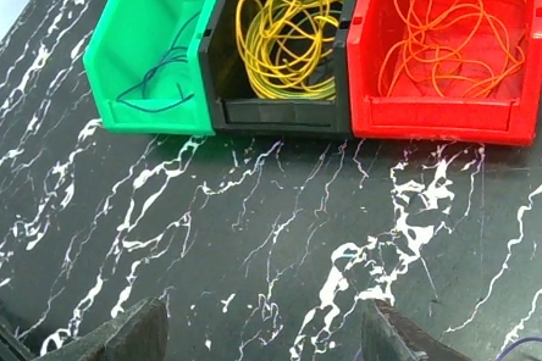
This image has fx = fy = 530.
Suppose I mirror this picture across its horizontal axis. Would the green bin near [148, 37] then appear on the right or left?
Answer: Left
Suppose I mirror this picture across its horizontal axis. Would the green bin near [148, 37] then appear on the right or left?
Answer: Left
